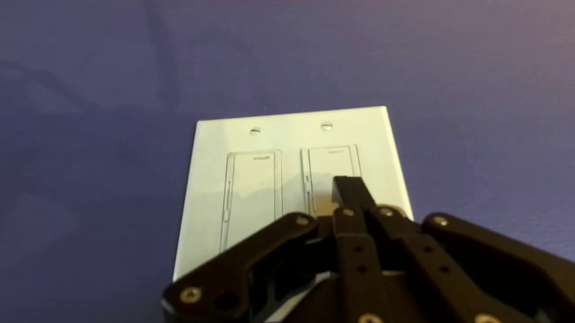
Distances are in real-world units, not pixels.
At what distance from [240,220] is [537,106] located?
0.676 ft

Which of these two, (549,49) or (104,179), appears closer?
(104,179)

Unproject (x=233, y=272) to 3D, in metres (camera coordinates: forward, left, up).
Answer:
(0.093, 0.016, -0.031)

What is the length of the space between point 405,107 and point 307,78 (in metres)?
0.071

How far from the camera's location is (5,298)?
182mm

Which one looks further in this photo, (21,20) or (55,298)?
(21,20)

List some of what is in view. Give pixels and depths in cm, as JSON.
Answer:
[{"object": "twin paddle", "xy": [253, 193], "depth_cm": 19.5}, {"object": "plate", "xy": [291, 137], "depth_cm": 21.2}]

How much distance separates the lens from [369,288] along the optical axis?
0.079 meters

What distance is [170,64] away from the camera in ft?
0.829

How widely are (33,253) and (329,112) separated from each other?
19.8 centimetres

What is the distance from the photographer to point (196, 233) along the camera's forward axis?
0.613ft

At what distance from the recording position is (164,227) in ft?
0.633

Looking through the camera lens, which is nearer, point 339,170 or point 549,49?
point 339,170

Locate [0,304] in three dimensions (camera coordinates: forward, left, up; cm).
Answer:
(18.2, 15.9, -7.8)

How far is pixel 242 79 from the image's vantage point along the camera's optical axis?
24.1 cm

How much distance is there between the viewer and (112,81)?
0.248 m

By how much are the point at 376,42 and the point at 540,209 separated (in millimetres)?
155

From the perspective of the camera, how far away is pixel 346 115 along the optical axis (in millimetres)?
218
